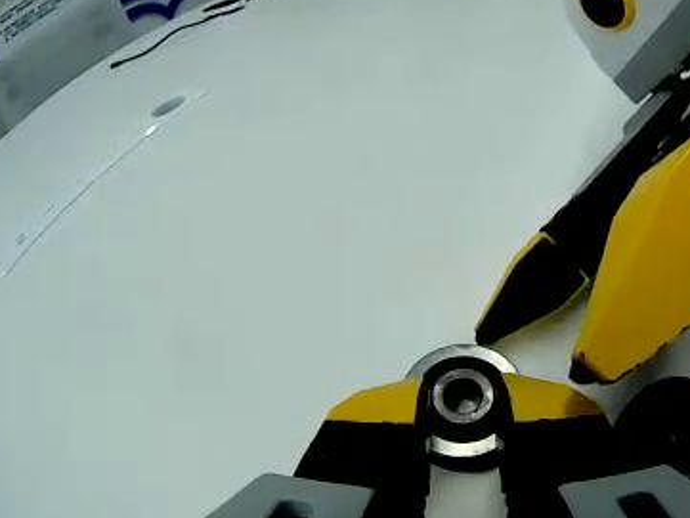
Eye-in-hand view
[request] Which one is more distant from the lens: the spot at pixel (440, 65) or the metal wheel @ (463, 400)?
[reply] Probably the spot at pixel (440, 65).
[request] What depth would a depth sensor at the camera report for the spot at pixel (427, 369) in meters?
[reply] About 0.131 m.
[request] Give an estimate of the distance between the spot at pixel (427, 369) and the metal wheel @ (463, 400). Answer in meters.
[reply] Estimated: 0.016 m.
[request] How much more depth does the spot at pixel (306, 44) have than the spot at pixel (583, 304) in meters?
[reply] That's about 0.280 m.
